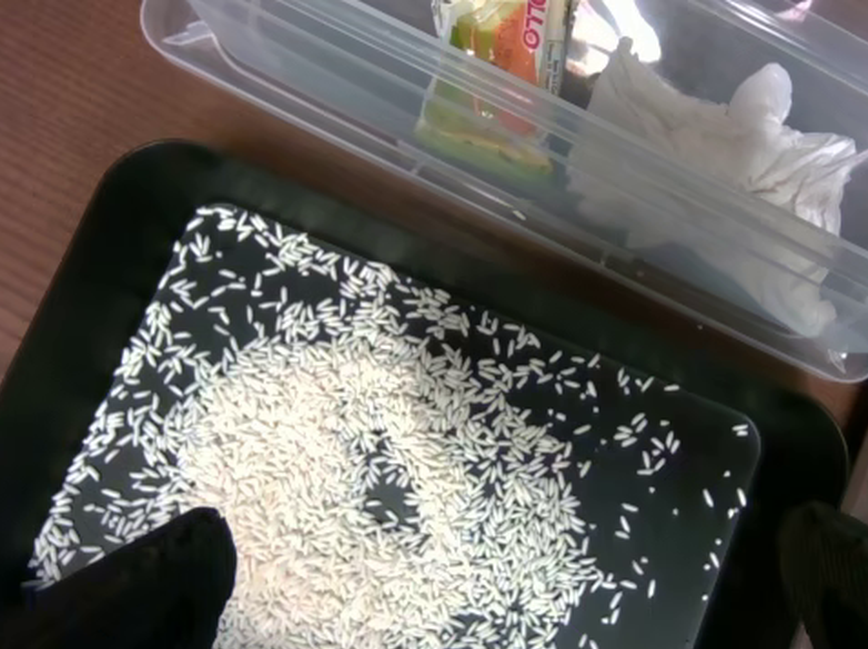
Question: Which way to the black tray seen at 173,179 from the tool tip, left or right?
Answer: Left, no doubt.

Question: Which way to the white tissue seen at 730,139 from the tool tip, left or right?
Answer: Right, no doubt.

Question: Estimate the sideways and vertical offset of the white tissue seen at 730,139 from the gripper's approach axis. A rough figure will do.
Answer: You'd move 8cm right and 4cm up.

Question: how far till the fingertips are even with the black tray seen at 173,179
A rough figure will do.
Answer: About 14cm along the axis.

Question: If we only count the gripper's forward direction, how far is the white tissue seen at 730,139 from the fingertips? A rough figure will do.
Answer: About 15cm.

